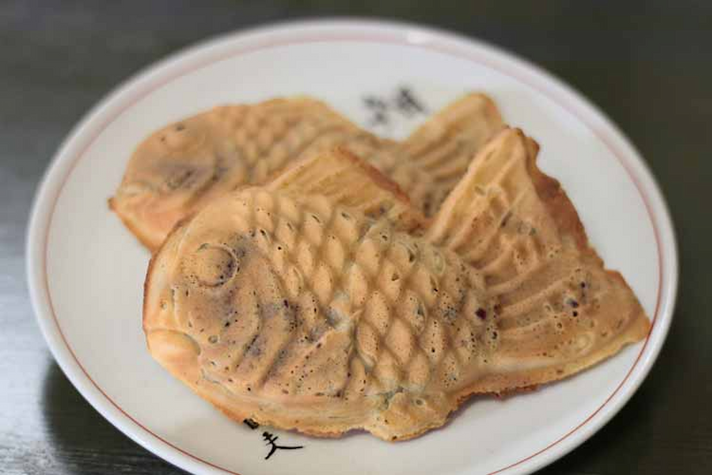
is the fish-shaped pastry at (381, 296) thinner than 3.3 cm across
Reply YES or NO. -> NO
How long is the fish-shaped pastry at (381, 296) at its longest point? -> It measures roughly 12.9 cm.
